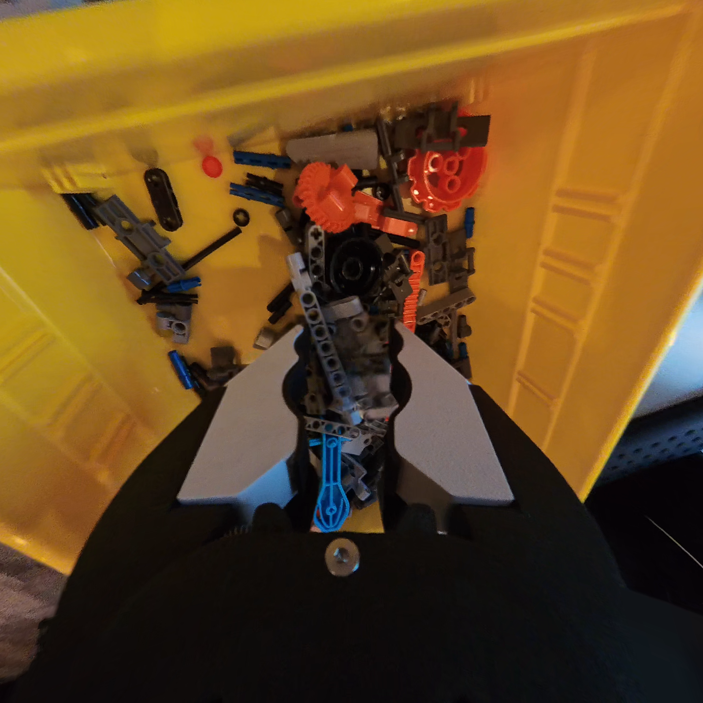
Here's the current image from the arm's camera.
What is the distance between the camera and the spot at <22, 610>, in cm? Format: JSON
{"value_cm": 148.8}
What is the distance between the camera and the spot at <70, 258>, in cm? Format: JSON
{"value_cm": 11.6}
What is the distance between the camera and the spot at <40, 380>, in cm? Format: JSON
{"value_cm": 9.5}
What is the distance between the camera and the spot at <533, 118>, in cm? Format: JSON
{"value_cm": 11.4}
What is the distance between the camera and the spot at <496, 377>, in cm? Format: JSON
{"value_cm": 19.1}
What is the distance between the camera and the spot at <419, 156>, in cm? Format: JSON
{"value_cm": 13.2}
